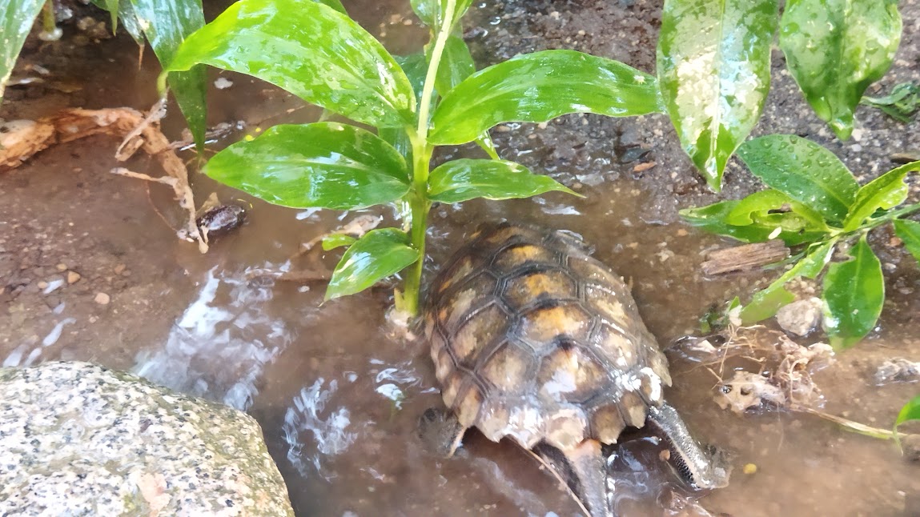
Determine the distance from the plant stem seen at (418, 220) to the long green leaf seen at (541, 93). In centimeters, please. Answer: 13.9 centimeters
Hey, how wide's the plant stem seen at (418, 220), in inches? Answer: 0.4 inches
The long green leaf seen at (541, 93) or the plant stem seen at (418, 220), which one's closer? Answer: the long green leaf
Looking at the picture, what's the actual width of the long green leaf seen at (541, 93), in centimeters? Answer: 3.7 centimeters
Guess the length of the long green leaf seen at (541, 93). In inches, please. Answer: 4.7 inches
